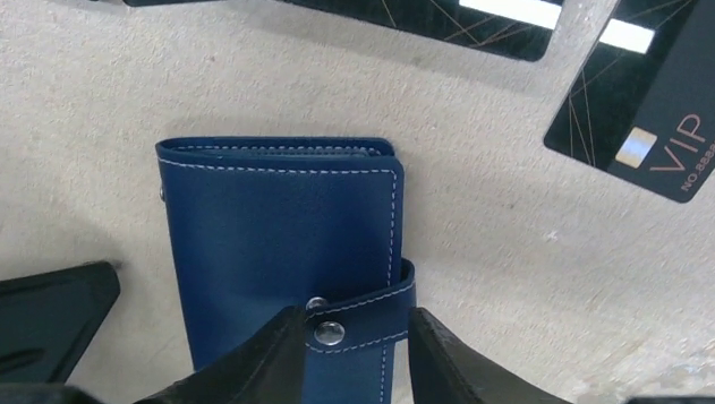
Input: Check which of the point at (674,336) and the point at (209,379) is farther from the camera.
Output: the point at (674,336)
Input: Guess how far the point at (525,206) is from the lens. Roughly is fine.
Output: 6 in
Input: How far from the camera would you say the point at (398,69) is? Roughly is fine.
Output: 6 in
Input: How far away does the point at (503,286) sit from the point where this was shot? Roughly is fine.
Output: 7 in
Input: what's the real distance the point at (513,203) to the point at (209,379)
Roughly is fine.
Output: 4 in
Input: Please tell me the depth of the point at (513,203) as seen from the camera. Roughly is fine.
Output: 6 in
